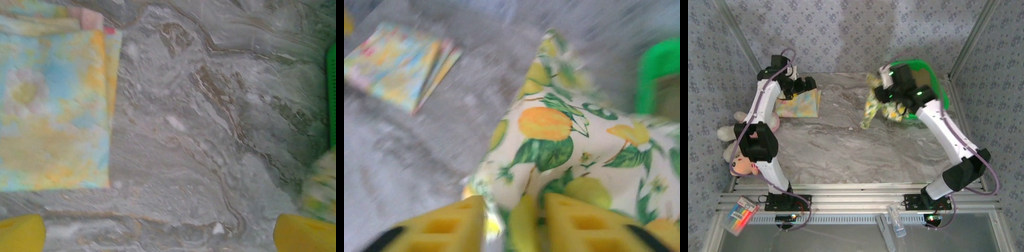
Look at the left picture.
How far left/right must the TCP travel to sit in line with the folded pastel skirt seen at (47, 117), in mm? Left: 110 millimeters.
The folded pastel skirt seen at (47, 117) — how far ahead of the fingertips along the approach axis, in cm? 14.4 centimeters.
